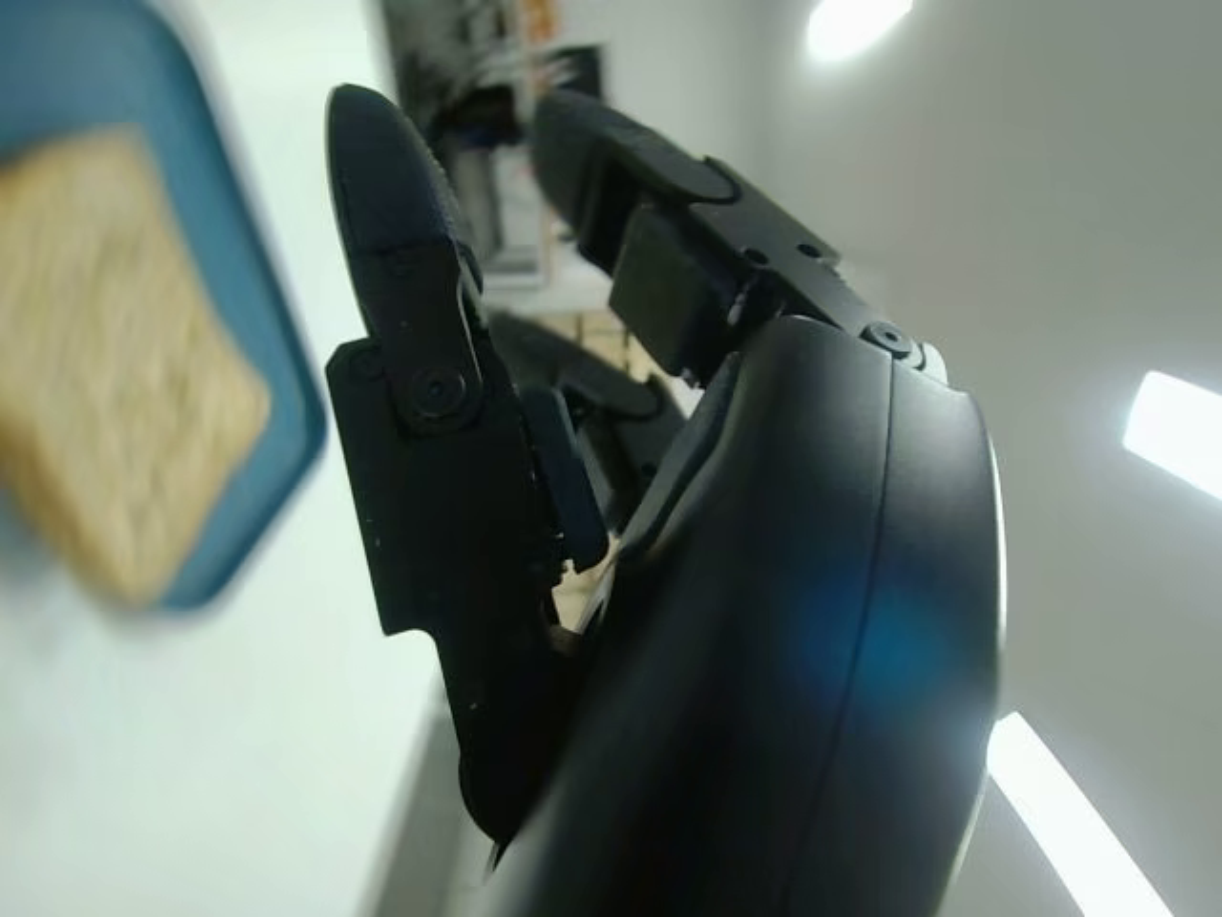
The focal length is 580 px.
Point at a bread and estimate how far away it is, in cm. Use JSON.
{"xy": [134, 405], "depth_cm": 20.5}
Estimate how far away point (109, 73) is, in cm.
20.3
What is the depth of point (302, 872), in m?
0.346
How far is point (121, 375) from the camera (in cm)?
20.0
